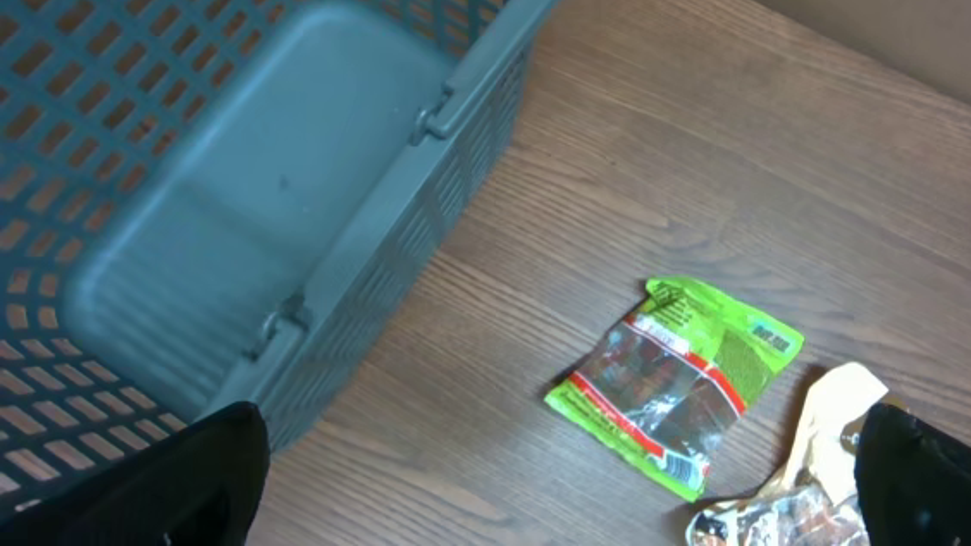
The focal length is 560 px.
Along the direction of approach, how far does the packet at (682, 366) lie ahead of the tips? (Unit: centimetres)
28.0 cm

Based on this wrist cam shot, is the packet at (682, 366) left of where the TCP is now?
no

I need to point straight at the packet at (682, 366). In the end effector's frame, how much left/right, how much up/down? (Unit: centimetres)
10.1 cm right, then 21.2 cm down

